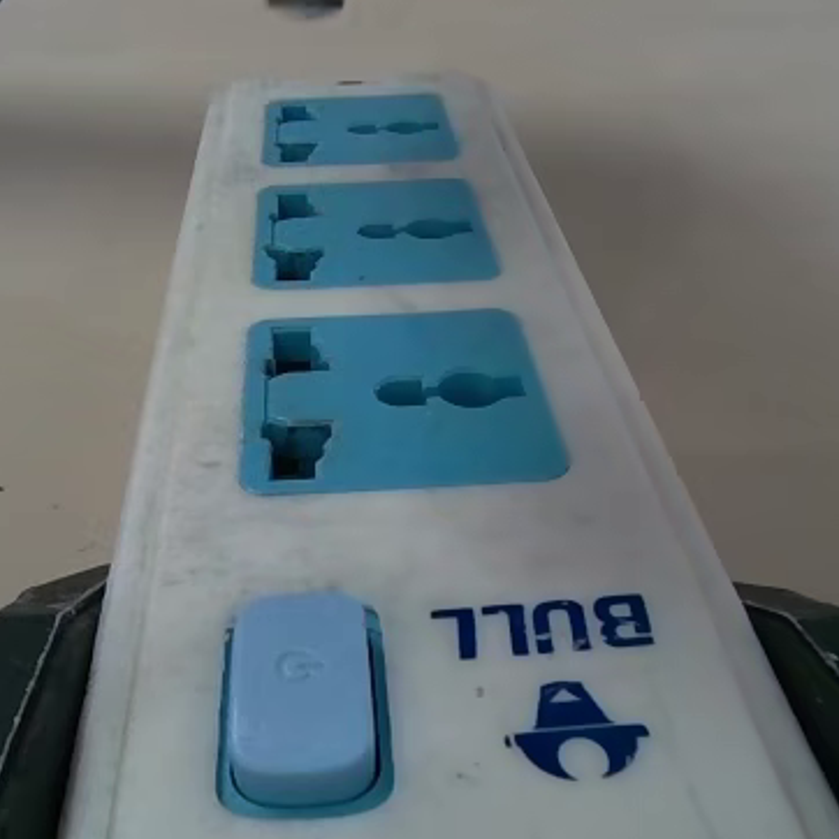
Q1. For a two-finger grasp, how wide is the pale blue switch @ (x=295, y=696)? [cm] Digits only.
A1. 1.0

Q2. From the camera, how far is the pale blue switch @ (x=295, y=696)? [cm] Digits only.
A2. 6.7

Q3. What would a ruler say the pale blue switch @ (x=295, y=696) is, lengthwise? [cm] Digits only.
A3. 1.7

